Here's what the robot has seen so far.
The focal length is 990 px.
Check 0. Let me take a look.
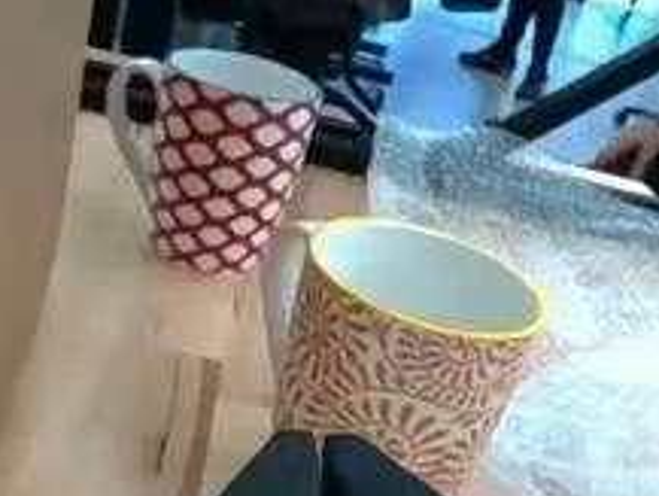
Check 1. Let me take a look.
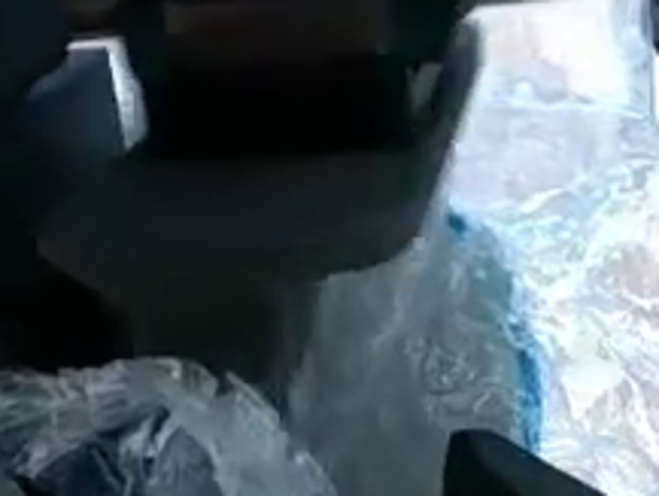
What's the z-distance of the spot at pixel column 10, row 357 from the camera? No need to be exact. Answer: about 11cm
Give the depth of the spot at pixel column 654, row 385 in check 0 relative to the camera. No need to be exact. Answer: about 51cm
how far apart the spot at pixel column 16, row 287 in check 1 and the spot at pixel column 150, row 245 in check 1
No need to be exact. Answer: about 3cm
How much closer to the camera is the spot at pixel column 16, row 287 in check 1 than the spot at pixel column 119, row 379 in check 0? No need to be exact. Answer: 29cm
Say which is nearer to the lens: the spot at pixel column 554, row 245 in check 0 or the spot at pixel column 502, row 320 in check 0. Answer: the spot at pixel column 502, row 320 in check 0
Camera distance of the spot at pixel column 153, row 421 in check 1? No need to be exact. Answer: about 9cm
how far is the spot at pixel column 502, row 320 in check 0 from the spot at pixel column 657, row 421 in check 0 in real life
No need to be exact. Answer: about 16cm
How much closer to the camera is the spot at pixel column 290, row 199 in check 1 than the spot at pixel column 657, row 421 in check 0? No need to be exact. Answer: 38cm
